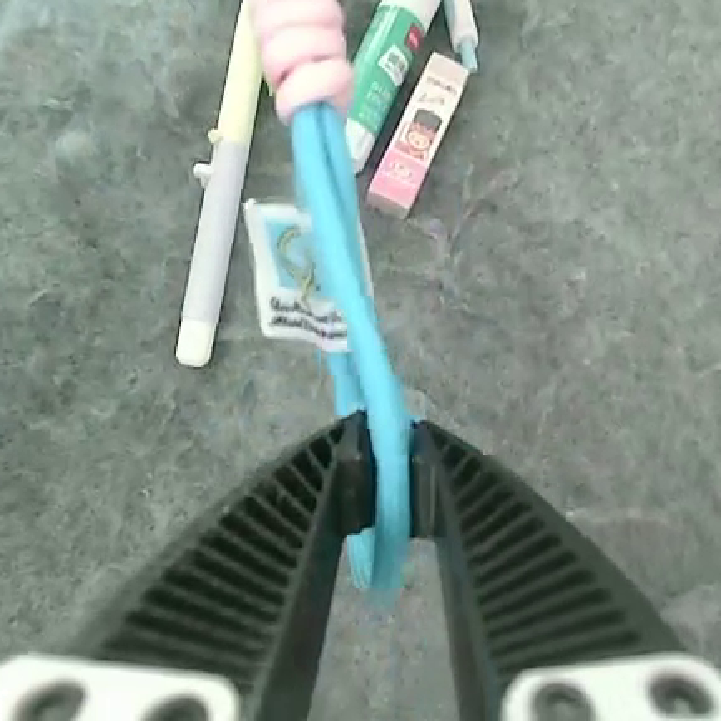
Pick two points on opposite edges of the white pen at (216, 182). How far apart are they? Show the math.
Real span ≈ 1.5 cm
Edges: (201, 180), (242, 188)
Span in the image = √((242 − 201)² + (188 − 180)²) = 42 px
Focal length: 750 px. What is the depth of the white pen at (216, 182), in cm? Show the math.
Depth = focal length × real span / span in the image = 750 × 1.5 / 42 = 26.8 cm
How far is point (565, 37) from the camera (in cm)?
30.1
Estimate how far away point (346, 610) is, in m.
0.25
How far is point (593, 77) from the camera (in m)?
0.30
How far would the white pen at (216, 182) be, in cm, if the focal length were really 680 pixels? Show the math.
Depth = focal length × real span / span in the image = 680 × 1.5 / 42 = 24.3 cm
